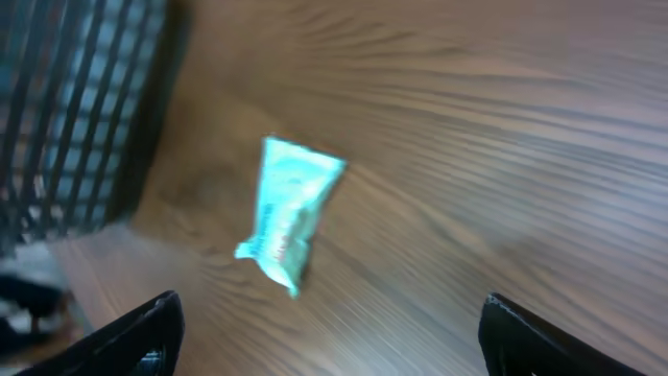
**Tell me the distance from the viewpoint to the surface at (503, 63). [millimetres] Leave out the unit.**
243

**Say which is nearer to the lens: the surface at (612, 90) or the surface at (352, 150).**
surface at (612, 90)

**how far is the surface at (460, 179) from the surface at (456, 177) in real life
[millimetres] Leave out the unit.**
3

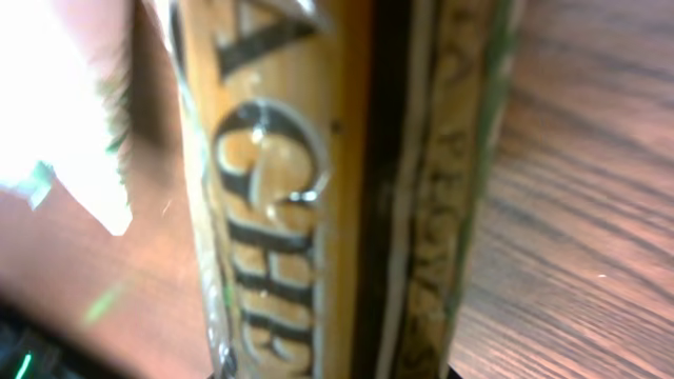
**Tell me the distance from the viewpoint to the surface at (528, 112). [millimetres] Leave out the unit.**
88

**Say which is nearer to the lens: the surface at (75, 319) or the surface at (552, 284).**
surface at (552, 284)

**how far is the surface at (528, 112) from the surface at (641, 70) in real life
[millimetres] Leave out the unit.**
23

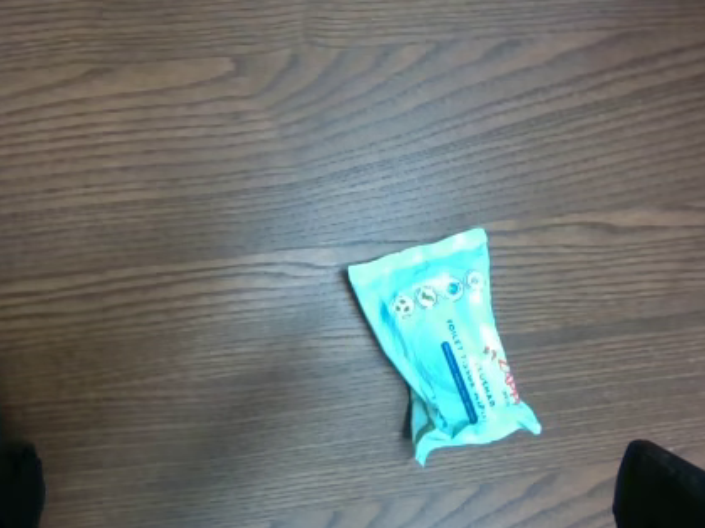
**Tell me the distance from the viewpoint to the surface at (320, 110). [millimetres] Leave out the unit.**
342

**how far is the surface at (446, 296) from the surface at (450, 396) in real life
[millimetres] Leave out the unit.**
58

